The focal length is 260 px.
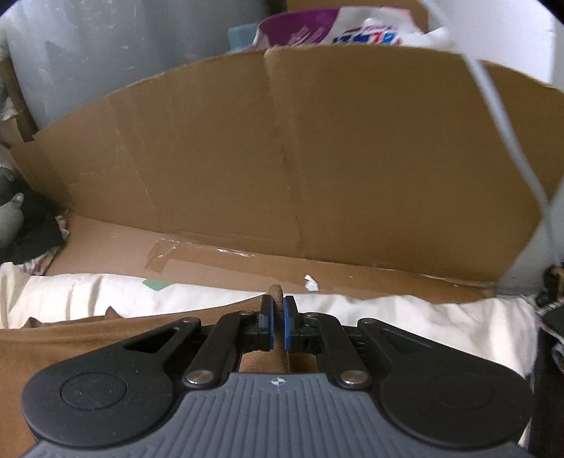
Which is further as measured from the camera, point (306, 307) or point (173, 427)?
point (306, 307)

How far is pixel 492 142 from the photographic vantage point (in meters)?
0.126

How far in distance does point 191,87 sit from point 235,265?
20.2cm

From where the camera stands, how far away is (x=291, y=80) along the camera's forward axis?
0.158 m

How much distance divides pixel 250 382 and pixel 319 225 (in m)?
0.211

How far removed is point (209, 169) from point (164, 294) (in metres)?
0.147

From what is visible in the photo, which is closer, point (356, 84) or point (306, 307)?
point (356, 84)

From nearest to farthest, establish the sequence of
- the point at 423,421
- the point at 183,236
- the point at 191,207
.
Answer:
the point at 423,421 < the point at 191,207 < the point at 183,236

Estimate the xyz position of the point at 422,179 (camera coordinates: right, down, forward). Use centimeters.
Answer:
(11.0, -4.6, 17.7)

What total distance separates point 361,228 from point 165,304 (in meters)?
0.217

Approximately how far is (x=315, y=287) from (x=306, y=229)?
0.198 ft

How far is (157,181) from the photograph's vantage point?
0.973 feet

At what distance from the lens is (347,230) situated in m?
0.247

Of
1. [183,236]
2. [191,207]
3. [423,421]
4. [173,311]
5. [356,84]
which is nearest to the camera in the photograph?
[423,421]

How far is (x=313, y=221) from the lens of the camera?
25.5 cm

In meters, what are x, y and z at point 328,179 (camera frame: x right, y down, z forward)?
(0.041, -0.050, 0.213)

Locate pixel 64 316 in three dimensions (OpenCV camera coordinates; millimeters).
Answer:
(-290, 105, 251)

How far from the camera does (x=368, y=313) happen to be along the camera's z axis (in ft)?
0.685

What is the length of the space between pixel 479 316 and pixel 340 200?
17.1 cm

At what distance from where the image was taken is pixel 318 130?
0.182 meters

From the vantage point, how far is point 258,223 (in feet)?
0.936

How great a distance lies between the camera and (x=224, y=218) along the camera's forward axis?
299 millimetres

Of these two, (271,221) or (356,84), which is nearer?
(356,84)
